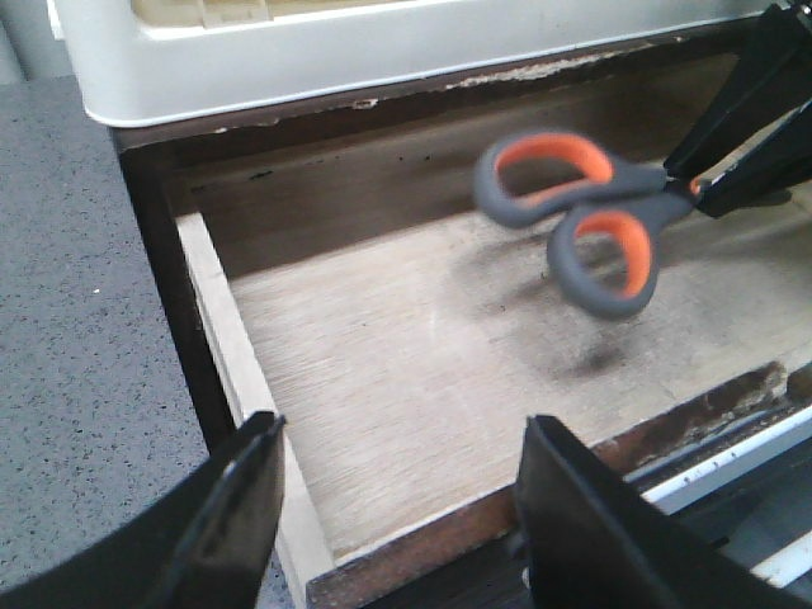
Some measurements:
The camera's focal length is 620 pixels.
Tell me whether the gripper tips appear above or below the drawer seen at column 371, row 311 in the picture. below
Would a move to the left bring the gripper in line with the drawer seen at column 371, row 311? yes
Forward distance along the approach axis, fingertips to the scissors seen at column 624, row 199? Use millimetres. 150 millimetres
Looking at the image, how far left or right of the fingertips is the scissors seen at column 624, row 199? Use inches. 3.6 inches to the right
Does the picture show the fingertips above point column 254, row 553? yes
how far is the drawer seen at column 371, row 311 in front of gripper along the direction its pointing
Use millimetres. 147 millimetres
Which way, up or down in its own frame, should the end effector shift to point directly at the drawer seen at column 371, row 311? down
